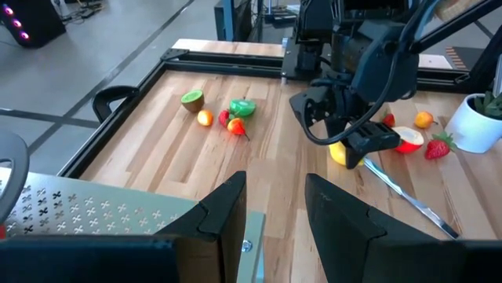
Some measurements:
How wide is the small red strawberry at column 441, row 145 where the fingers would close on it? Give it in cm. 4.5 centimetres or so.
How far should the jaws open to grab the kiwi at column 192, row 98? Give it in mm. I'd estimate 41 millimetres.
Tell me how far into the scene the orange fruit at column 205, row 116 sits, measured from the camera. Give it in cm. 49.7 centimetres or so.
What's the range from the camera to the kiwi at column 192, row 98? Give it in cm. It's 52.0 centimetres away.
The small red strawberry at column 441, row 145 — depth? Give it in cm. I'd estimate 41.9 centimetres.
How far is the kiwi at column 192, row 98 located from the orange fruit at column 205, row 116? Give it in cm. Around 5.5 centimetres.
